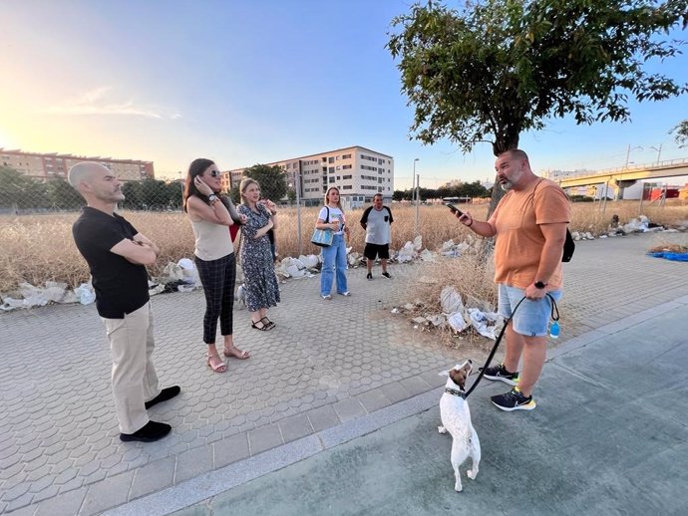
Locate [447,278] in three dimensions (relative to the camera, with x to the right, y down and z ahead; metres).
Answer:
(1.53, 0.30, 4.38)

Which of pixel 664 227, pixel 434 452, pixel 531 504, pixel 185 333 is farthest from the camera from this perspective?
pixel 664 227

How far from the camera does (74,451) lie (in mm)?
2033

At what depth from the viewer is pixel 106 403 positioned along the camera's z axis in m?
2.52

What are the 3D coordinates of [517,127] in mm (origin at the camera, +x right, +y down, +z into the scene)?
(2270, -1710, 3850)

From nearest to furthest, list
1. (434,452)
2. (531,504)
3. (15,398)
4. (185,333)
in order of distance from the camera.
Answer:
(531,504) → (434,452) → (15,398) → (185,333)

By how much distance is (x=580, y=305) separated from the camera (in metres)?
4.65

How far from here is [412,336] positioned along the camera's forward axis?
3711 mm

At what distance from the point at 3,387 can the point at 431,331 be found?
4.45 meters

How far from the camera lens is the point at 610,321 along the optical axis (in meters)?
4.03

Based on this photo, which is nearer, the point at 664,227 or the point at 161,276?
the point at 161,276

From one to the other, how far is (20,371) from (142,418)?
2.11 meters

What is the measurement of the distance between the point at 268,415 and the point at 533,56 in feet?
13.3

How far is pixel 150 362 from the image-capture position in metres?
2.42

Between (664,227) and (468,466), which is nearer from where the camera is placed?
(468,466)

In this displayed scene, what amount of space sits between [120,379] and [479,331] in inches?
141

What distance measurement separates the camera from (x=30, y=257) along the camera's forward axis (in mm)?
5324

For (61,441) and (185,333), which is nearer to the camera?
(61,441)

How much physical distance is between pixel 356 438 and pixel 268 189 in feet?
34.6

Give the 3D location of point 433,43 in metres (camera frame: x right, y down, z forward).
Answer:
(1.06, -2.56, 3.51)

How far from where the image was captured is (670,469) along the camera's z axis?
180 centimetres

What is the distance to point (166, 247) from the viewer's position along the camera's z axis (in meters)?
6.47

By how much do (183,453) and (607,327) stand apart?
16.1 ft
